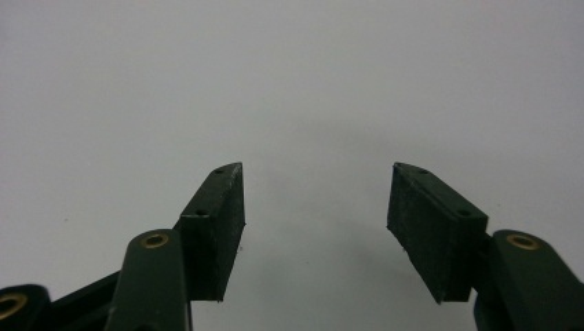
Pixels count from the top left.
Operator: Is the spot at pixel 116,51 further back in the scene than the spot at pixel 371,144? (yes/no)
Robot: Yes
Operator: Which sits in front relative to the camera, the spot at pixel 356,157 or the spot at pixel 265,76?
Robot: spot at pixel 356,157
Operator: What's the depth to the spot at pixel 474,237, in cm? Digits only.
Robot: 6.6
